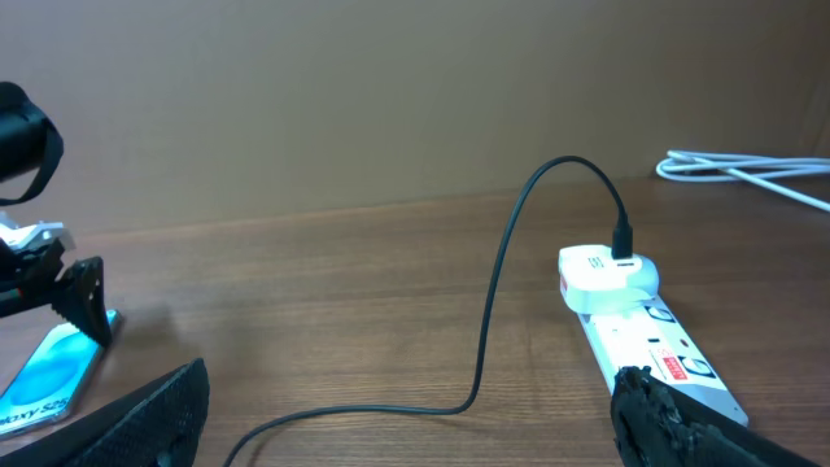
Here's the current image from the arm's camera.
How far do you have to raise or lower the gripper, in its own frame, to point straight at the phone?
20.3 cm down
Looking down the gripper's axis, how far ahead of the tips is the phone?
18.9 cm
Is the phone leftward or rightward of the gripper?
left
